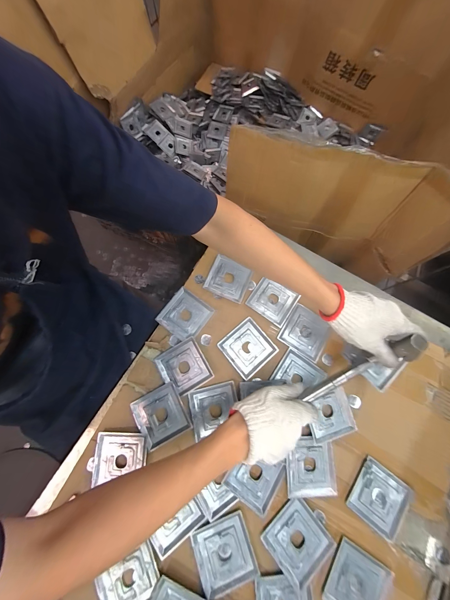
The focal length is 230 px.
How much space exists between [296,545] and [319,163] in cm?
70.8

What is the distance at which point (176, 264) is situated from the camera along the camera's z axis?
1248mm

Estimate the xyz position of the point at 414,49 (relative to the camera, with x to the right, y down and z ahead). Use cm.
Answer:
(66.6, -88.6, 70.1)

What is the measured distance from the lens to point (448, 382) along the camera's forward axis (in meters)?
0.468

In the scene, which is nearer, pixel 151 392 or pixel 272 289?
pixel 151 392

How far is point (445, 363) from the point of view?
474 mm

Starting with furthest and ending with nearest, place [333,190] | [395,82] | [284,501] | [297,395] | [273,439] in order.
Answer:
[395,82]
[333,190]
[284,501]
[297,395]
[273,439]

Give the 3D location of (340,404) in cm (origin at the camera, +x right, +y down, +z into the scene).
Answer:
(22.2, 19.6, 45.2)

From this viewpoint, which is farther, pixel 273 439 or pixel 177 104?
pixel 177 104

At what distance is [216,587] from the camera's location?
397mm

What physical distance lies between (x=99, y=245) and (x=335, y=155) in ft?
4.016

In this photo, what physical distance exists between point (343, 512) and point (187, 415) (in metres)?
0.318

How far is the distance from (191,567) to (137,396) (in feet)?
0.890

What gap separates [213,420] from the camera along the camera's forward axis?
1.455ft

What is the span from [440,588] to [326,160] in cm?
78.5

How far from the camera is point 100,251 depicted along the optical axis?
123.4 cm

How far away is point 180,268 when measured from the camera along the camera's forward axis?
124.6cm

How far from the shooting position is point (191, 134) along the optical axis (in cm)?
106.4

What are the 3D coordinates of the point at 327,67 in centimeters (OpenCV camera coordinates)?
(44.5, -101.4, 87.5)

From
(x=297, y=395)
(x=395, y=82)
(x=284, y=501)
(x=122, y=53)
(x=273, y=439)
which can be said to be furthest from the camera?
(x=395, y=82)

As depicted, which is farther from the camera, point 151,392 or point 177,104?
point 177,104

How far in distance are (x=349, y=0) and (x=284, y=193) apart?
83.7cm

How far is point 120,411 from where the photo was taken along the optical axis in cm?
44.7
